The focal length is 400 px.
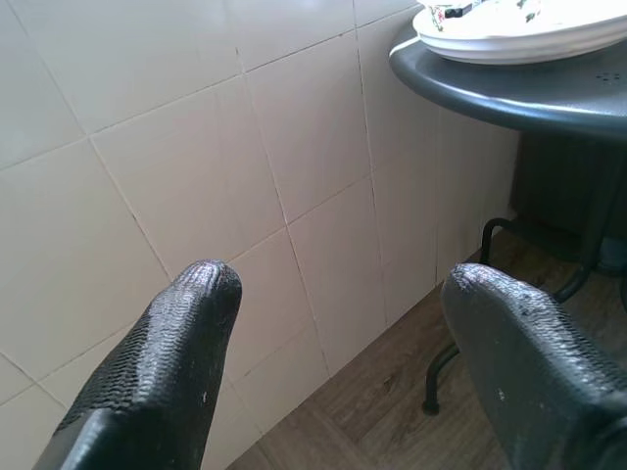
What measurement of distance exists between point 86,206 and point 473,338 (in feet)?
1.51

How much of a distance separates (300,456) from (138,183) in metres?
0.62

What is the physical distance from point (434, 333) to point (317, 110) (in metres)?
0.62

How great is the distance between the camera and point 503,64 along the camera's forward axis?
1.180ft

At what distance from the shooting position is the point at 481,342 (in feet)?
0.28

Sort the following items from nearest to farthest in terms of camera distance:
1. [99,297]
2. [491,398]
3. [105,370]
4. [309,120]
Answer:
[105,370] → [491,398] → [99,297] → [309,120]

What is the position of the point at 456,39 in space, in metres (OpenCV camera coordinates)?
(0.125, -0.176, 0.357)

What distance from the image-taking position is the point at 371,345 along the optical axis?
0.95m

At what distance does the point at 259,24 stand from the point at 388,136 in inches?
12.13

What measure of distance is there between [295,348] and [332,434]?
20.3 cm

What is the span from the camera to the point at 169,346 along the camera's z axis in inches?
2.57

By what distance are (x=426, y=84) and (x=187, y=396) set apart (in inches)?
15.18

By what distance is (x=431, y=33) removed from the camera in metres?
0.37

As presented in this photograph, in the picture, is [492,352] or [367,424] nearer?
[492,352]

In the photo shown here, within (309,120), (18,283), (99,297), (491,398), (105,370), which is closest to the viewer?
(105,370)

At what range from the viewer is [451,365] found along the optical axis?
2.884 ft

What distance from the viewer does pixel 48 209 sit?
0.42 metres

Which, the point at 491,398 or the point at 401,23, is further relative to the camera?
the point at 401,23

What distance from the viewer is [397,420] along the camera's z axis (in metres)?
0.81

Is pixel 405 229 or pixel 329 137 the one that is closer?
pixel 329 137

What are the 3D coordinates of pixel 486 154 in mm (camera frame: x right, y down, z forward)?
(404, -191, 945)

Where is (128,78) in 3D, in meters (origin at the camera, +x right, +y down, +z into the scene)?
(-0.200, -0.165, 0.419)

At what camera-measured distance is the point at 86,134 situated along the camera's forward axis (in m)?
0.41
